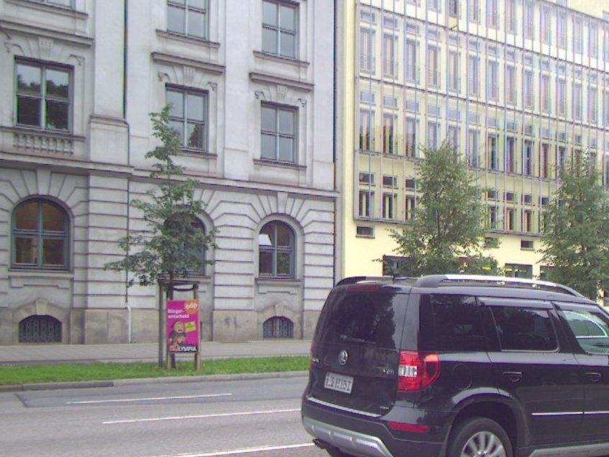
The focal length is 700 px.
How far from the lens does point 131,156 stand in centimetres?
2571

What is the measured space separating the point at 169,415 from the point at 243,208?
19.4 metres

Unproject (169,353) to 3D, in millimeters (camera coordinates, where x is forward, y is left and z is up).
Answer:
(17183, 3326, -2967)

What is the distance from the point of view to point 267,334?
16.8ft

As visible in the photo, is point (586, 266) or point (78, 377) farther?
point (586, 266)

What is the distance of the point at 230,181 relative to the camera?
27.5 metres

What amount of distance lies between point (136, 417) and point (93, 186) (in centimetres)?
1706

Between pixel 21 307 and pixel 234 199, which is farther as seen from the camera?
pixel 234 199

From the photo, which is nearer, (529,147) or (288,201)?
(288,201)

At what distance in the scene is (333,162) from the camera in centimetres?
3046

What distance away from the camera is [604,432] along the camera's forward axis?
5.71 m

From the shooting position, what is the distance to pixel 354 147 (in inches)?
1203

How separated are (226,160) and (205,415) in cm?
1967

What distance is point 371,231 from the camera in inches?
1215

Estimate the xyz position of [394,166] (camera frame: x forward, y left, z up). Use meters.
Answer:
(31.81, -4.00, 2.61)

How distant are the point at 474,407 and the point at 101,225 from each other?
2128 cm

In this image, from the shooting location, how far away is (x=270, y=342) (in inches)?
195

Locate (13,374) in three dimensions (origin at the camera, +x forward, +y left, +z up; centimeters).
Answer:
(1390, 586, -282)

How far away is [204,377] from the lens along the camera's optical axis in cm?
1460

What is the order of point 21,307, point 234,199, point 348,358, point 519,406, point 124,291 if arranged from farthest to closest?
point 234,199 > point 124,291 > point 21,307 > point 519,406 > point 348,358

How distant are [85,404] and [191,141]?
21.2 m

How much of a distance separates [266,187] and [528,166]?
597 inches

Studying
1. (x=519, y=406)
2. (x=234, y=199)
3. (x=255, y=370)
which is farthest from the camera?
(x=234, y=199)
